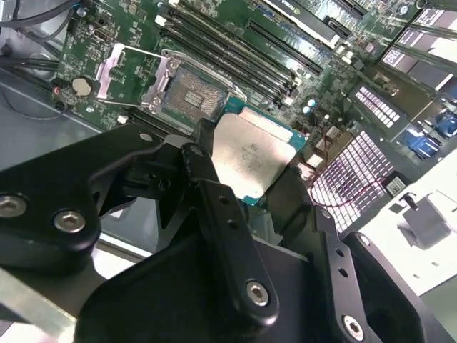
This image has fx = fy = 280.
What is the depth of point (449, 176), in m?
0.184
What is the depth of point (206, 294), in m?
0.066
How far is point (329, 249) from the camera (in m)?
0.091
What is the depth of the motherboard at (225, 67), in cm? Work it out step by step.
True size ≈ 30.6 cm
Endpoints: (59, 67), (364, 67)
Size in the image = 364 − 59 = 305 px
Depth = focal length × true size / size in the image = 280 × 30.6 / 305 = 28.1 cm
